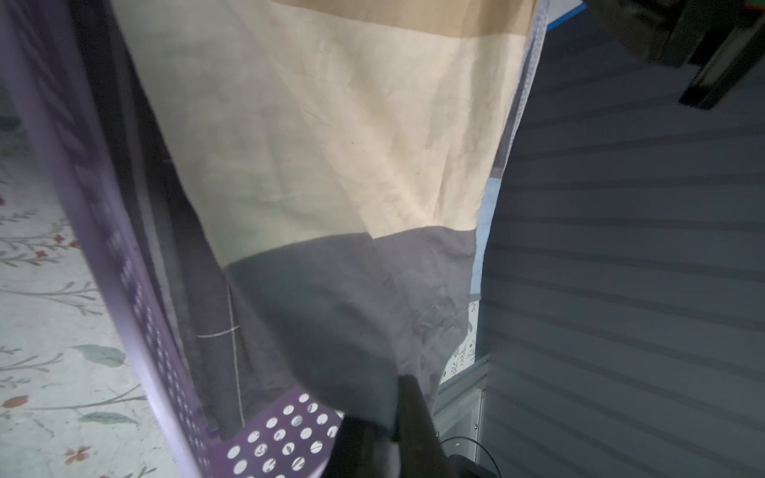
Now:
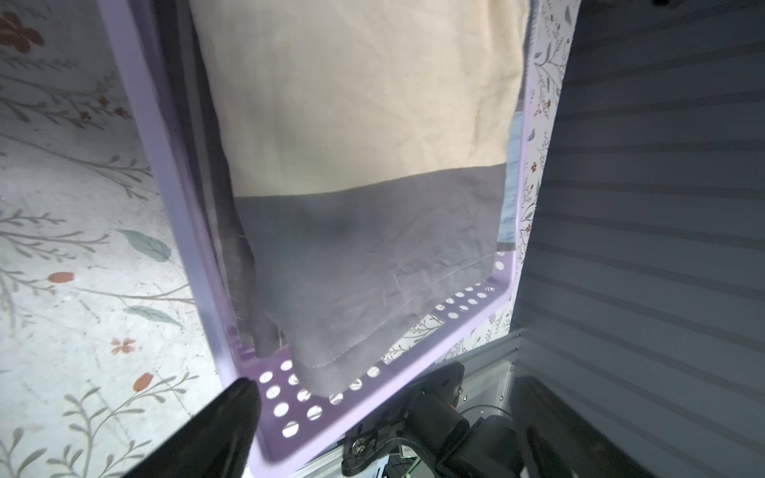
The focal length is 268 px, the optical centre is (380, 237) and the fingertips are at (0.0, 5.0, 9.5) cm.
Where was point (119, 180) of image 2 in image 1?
[74, 302]
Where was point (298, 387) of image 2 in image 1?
[264, 458]
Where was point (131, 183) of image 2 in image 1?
[85, 302]
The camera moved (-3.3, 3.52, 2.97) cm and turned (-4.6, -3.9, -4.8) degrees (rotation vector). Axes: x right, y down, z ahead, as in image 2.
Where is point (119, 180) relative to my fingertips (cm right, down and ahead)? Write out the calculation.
In image 1: (74, 302)
Lens distortion: small, but non-square pixels can throw off triangulation
Estimated depth ~ 13.8 cm
Right of the camera = (x - centre x) * depth / focal length = (119 - 380) * 13.8 / 268 = -13.4 cm
Down from the camera = (y - centre y) * depth / focal length = (180 - 237) * 13.8 / 268 = -2.9 cm
Offset = (right, down, depth) - fingertips = (-13.4, -2.9, 13.8) - (0.0, 5.0, 9.5) = (-13.4, -7.9, 4.3) cm
Is that point where the fingertips would close? no
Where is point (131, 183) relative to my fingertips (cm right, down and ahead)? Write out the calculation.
In image 1: (85, 302)
Lens distortion: small, but non-square pixels can throw off triangulation
Estimated depth ~ 14.1 cm
Right of the camera ~ -13.2 cm
Down from the camera ~ -2.7 cm
Offset = (right, down, depth) - fingertips = (-13.2, -2.7, 14.1) - (0.0, 5.0, 9.5) = (-13.2, -7.7, 4.6) cm
Is that point where the fingertips would close? no
